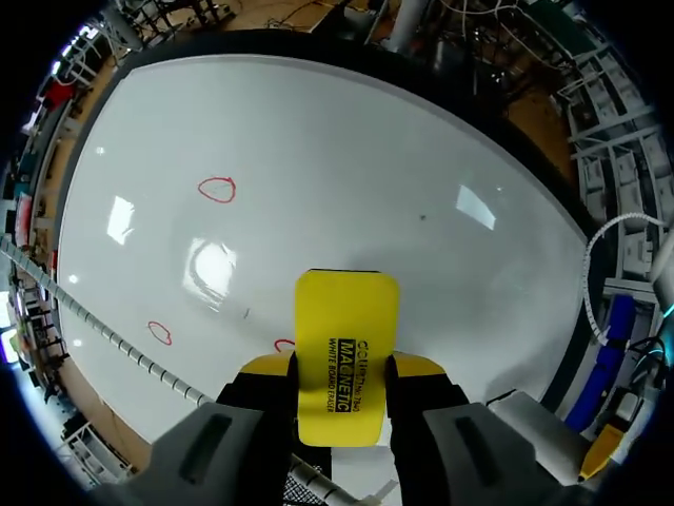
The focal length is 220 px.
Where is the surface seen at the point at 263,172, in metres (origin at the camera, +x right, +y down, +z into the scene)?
(-0.063, -0.069, 0.161)

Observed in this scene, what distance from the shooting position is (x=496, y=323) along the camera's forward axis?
17.5cm

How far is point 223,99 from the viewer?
0.510 feet

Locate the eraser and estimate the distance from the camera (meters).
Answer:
[347,349], 0.094 meters

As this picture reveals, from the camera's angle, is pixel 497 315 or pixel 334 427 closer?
pixel 334 427

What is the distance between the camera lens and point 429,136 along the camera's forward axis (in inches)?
6.57

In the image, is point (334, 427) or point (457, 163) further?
point (457, 163)

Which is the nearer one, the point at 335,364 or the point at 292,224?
the point at 335,364

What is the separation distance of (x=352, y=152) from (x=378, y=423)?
186mm

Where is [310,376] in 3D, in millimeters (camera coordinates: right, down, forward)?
(-15, 55, 93)

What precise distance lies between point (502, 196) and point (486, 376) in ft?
0.618

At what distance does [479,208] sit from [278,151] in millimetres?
182

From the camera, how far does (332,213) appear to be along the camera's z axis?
0.539ft

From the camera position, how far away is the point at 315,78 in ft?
0.524

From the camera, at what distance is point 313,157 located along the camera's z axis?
16.2 centimetres

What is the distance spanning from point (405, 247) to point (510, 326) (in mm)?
150

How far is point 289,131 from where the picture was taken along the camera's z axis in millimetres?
161

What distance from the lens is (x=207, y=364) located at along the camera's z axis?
0.528 ft
